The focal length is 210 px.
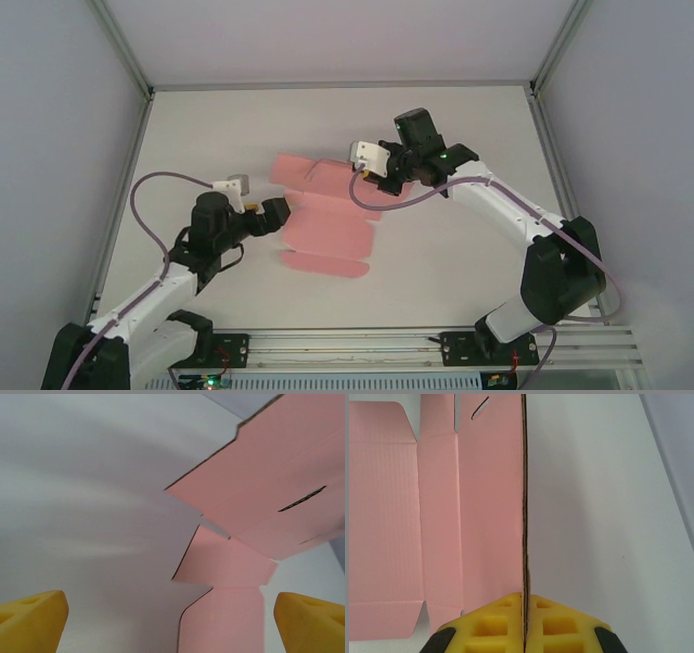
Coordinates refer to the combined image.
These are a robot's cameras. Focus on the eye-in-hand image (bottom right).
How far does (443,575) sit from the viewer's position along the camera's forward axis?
191 millimetres

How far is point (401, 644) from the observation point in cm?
20.0

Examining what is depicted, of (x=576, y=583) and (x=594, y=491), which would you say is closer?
(x=576, y=583)

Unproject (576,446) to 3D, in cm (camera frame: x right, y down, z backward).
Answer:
(9.2, -13.2, -36.1)

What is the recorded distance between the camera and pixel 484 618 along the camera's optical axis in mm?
71

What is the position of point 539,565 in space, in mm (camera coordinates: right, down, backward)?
(22, 56, -277)

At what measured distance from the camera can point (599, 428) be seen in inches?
15.51

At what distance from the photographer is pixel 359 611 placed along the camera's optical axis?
0.633 feet

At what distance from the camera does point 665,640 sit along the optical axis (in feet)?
1.02

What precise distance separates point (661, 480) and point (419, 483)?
43.1 centimetres

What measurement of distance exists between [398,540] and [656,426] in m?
0.54

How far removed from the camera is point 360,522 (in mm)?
196

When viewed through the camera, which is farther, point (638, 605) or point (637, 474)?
point (637, 474)

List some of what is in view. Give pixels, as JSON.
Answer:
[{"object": "paper box", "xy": [492, 502]}]

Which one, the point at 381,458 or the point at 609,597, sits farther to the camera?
the point at 609,597

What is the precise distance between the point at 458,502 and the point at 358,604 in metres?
0.14

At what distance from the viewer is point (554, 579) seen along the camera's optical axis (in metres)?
0.28

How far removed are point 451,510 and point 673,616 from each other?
14.42 inches
